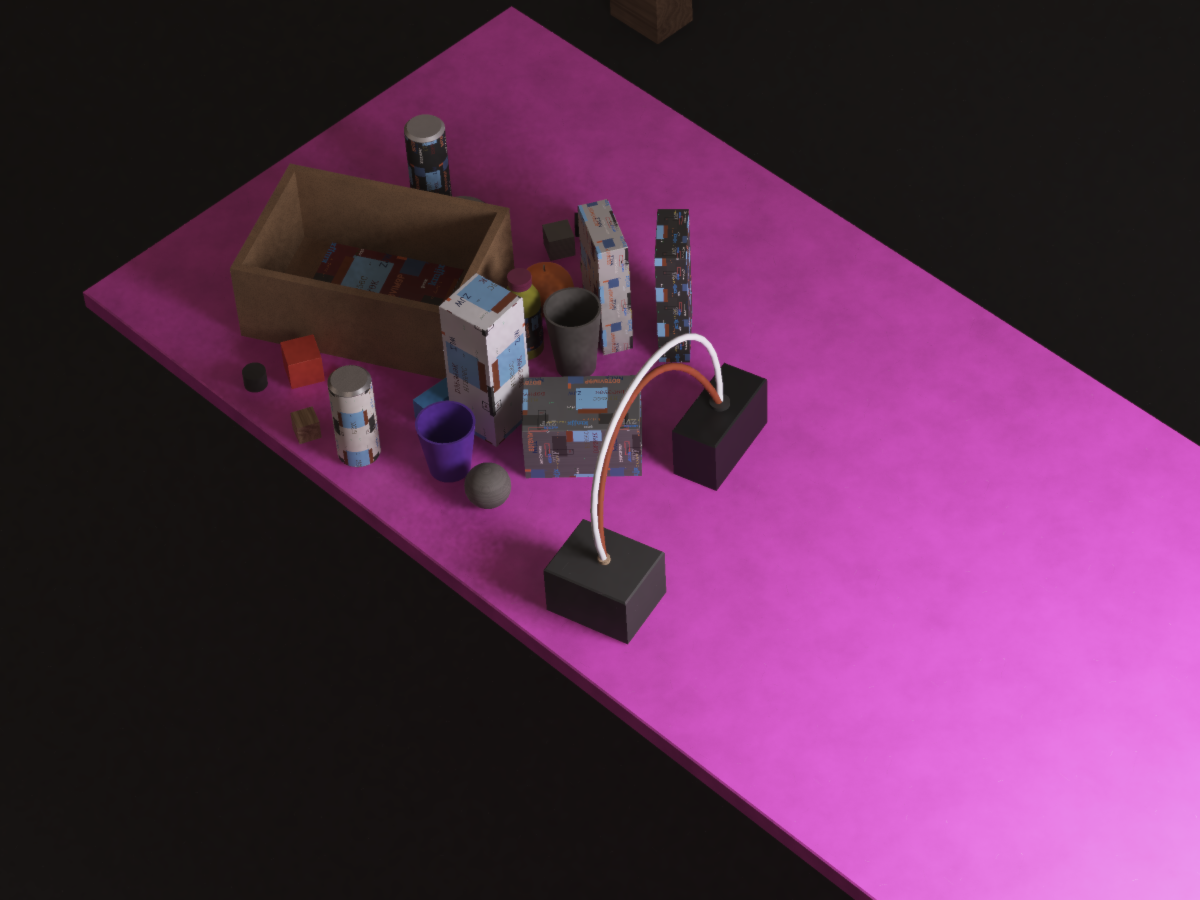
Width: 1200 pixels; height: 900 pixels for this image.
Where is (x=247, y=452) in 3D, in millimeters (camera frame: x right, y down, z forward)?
(-548, 4, 5402)

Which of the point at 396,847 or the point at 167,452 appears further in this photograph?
the point at 167,452

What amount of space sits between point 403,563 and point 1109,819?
1.641 m

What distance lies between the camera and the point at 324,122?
591.0 cm

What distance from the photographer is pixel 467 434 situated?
13.730 feet

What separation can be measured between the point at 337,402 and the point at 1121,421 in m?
0.960

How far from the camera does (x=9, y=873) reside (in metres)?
4.879

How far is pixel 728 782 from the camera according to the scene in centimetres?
391.6

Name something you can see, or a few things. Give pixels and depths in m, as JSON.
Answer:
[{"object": "block", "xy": [302, 361], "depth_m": 4.331}]

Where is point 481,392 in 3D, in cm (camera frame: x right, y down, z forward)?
(-14.4, -7.0, 421.9)

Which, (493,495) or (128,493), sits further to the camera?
(128,493)

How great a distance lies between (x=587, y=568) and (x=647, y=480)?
227mm

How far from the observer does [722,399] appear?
4195 mm

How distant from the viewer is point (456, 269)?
445.9 centimetres

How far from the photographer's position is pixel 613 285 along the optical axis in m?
4.290

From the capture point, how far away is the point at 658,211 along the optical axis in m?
4.284

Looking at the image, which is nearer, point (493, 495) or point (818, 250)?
point (493, 495)

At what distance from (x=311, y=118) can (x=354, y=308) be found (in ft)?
5.446
